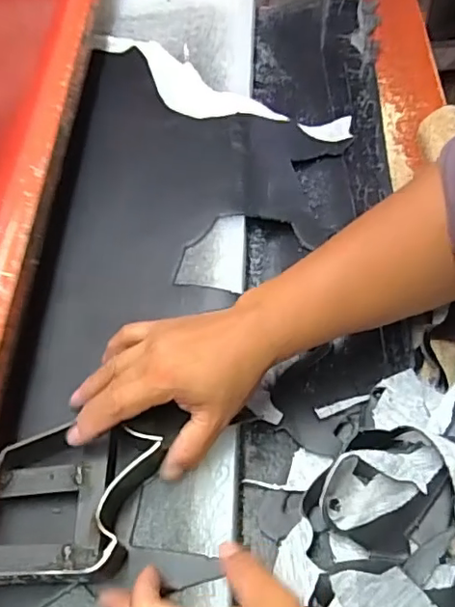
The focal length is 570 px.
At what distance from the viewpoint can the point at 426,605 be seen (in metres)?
0.337

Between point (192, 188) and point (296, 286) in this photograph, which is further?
point (192, 188)

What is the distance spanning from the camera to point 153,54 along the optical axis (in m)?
0.718

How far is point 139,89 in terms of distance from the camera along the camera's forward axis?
0.677 m

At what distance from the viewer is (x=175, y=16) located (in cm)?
76.1

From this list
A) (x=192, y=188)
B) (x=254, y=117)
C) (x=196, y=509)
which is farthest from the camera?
(x=254, y=117)

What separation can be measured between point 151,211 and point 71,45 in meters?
0.203

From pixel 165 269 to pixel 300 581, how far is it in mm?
287

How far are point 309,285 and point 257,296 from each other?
0.128ft

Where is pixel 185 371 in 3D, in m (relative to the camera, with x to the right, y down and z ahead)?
(-0.029, 0.047, 0.388)

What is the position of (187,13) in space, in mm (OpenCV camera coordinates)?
(-51, -375, 766)

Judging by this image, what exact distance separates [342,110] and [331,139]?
0.133ft

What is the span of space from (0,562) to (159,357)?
0.170m

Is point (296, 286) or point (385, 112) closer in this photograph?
point (296, 286)

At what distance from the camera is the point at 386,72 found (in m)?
0.682

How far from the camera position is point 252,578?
31.9 cm

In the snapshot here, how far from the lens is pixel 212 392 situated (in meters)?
0.388

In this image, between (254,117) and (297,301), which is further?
(254,117)

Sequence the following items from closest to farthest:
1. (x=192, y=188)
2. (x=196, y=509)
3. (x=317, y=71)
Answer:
(x=196, y=509) < (x=192, y=188) < (x=317, y=71)

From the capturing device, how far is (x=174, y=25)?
74.9 centimetres

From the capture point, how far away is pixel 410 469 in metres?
0.393

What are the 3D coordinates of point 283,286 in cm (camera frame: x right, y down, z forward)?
(4.2, -1.2, 41.7)

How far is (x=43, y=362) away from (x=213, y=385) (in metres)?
0.174
